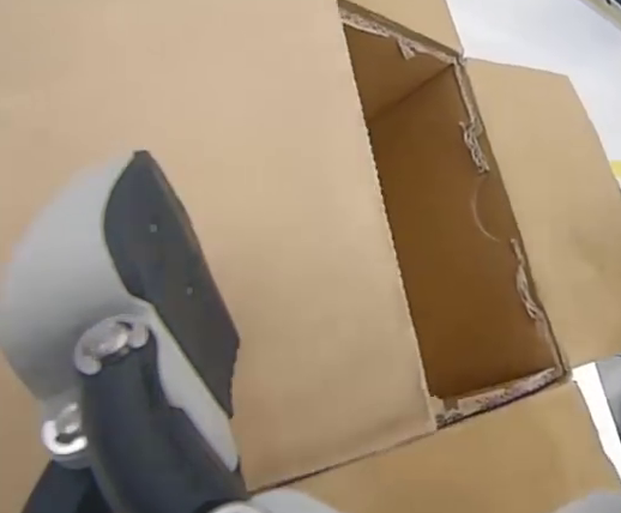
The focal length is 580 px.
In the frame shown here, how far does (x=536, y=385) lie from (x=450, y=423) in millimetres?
80

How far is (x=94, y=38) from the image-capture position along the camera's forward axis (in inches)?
8.13

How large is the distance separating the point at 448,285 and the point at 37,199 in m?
0.291

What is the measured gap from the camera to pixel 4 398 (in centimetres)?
16.9

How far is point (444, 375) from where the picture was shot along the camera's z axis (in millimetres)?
422

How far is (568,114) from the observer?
0.444m

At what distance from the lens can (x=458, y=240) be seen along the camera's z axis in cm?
40.1

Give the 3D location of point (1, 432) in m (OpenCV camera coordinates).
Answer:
(-0.075, 0.042, 0.167)

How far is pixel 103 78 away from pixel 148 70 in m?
0.015

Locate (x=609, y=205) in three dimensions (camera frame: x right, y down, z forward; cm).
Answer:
(24.3, -3.8, 43.3)

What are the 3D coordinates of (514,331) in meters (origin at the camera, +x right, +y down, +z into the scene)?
(0.132, 0.051, 0.368)

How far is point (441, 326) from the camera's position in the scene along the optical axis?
42.1 cm

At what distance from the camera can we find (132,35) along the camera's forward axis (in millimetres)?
213

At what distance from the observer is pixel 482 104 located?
0.386m

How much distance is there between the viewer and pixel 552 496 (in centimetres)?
29.2
